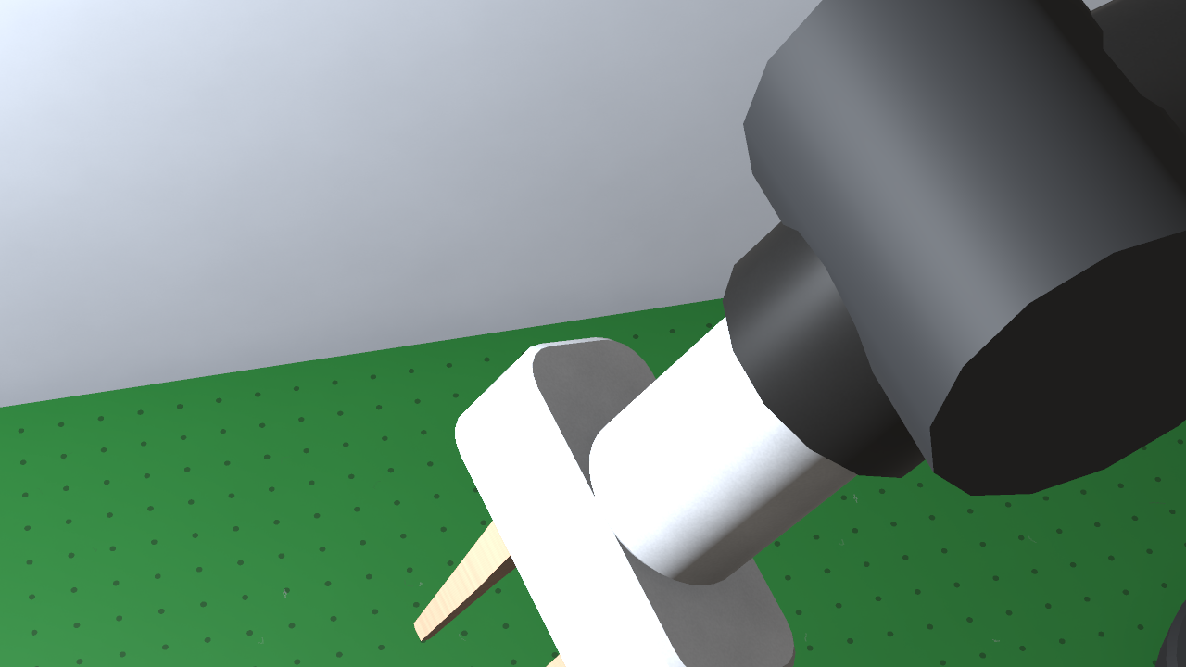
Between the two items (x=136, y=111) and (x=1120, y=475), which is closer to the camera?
(x=136, y=111)

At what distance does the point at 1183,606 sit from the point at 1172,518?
0.081 meters

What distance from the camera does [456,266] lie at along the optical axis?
116.4 centimetres

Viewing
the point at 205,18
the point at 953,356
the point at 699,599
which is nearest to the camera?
the point at 953,356

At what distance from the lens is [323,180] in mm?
1090

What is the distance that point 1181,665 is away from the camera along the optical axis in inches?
41.54

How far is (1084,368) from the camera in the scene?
0.533 meters

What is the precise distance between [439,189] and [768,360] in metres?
0.556

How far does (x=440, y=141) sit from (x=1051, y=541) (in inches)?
14.94

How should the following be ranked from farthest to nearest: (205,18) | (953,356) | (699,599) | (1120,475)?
(1120,475) → (205,18) → (699,599) → (953,356)

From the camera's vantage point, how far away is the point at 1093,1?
110.7 centimetres

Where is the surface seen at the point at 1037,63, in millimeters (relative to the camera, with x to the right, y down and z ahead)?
(109, -66, 534)

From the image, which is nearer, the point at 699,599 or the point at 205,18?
the point at 699,599

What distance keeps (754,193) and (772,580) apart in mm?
208

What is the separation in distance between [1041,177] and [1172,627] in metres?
0.615

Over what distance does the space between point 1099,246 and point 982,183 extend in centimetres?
3.4

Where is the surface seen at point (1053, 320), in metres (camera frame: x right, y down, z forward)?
(0.108, -0.003, 0.509)

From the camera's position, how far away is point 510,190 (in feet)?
3.694

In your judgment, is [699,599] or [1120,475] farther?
[1120,475]

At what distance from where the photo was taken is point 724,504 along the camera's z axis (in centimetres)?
61.3

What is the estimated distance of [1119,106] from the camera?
530 millimetres

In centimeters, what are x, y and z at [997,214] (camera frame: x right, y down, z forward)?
(9.5, -2.8, 51.3)

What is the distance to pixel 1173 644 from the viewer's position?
1.064 m
